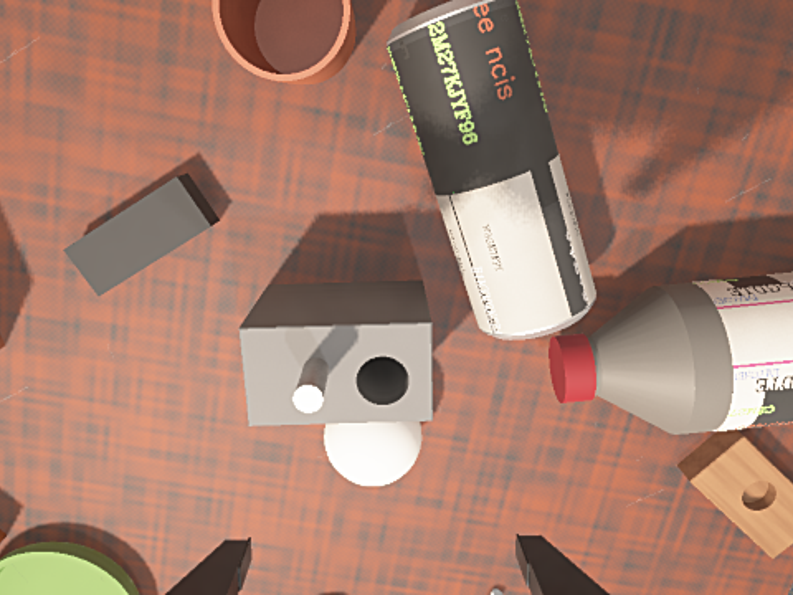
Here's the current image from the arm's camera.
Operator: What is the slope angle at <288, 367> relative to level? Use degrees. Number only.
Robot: 0
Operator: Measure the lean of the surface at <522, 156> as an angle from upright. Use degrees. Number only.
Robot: 71
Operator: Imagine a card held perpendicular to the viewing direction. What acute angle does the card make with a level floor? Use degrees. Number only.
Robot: 16
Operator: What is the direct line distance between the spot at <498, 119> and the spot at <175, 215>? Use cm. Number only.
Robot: 15
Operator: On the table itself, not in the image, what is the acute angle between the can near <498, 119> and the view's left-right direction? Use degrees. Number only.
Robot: 71
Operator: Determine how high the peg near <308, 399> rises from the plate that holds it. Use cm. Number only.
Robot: 3
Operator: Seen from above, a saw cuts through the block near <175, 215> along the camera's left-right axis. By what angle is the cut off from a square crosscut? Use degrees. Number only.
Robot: 62
